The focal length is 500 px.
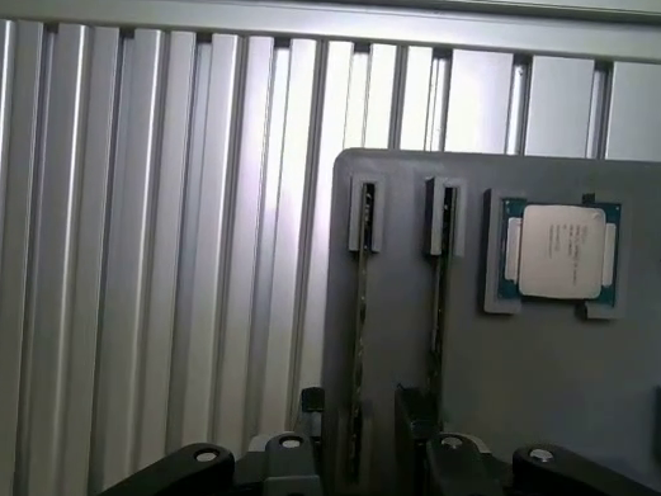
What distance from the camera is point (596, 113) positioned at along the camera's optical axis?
248 millimetres

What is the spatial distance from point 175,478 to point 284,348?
16.2 centimetres

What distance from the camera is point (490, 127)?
247mm

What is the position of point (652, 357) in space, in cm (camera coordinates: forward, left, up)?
(23.9, -15.4, -5.2)

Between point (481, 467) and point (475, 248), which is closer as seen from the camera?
point (481, 467)

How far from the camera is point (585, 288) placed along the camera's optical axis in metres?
0.226

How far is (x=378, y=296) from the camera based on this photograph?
241 millimetres

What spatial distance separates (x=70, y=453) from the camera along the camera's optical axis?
252mm

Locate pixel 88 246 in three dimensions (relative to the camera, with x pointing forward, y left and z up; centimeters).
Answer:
(25.2, 12.4, 0.1)

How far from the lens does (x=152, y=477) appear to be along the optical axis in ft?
0.292

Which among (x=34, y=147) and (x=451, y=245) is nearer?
(x=451, y=245)

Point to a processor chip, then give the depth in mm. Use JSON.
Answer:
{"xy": [555, 253], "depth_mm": 226}

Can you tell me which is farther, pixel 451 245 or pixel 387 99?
pixel 387 99

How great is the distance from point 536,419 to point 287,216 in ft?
0.512

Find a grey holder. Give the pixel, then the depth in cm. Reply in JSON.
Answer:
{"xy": [548, 376], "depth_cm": 24.0}

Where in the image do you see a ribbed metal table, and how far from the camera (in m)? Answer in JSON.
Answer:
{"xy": [104, 261], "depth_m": 0.253}

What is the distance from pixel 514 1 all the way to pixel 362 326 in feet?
0.572

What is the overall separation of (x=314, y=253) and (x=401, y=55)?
0.108 m

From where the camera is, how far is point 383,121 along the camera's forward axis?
9.82 inches

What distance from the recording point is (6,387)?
0.253 meters
